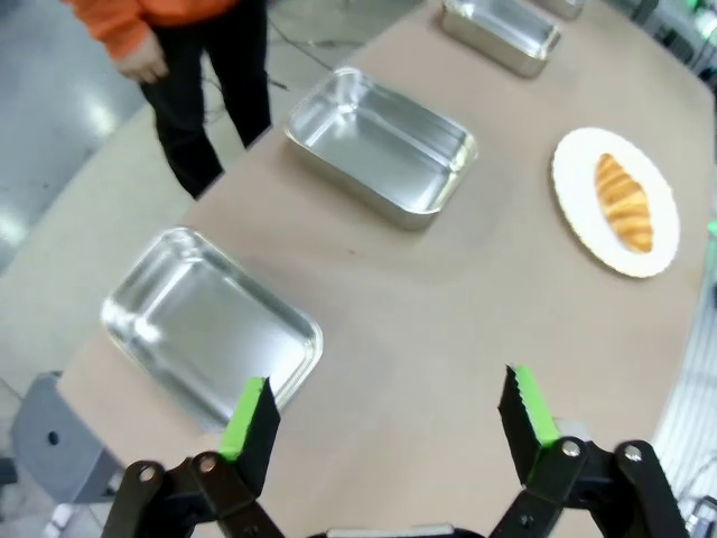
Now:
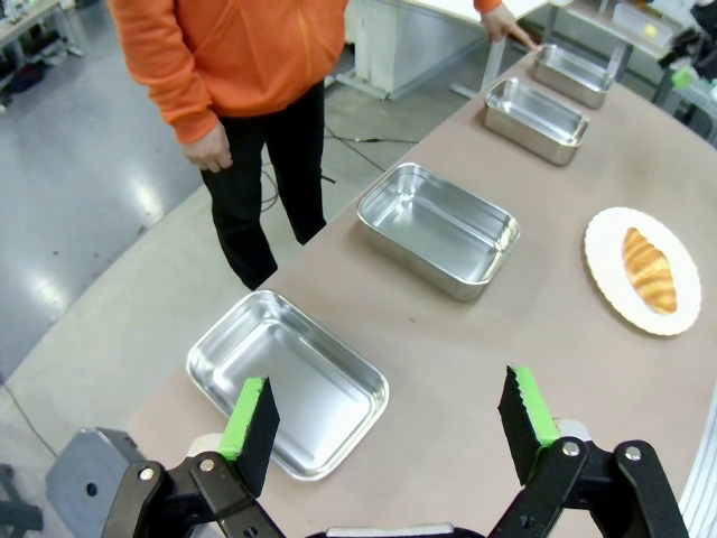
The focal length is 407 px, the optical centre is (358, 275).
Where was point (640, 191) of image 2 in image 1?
[616, 112]
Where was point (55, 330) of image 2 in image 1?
[9, 269]
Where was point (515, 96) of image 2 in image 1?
[480, 0]
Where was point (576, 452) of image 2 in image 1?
on the gripper
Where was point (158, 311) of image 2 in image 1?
[108, 235]
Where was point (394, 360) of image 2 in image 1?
[331, 299]
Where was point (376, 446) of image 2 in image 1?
[313, 398]
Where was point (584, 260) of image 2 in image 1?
[550, 186]
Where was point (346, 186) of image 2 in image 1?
[298, 92]
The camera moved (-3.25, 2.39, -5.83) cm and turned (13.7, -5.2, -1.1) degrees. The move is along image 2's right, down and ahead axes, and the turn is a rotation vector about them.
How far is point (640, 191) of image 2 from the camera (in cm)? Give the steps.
Same point in image 1: (616, 112)
Lens distortion: too large to triangulate
Depth by eye ≈ 59.9 cm
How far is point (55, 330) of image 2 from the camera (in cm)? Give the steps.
Same point in image 1: (9, 269)
Lens distortion: too large to triangulate
Depth by eye ≈ 141.5 cm
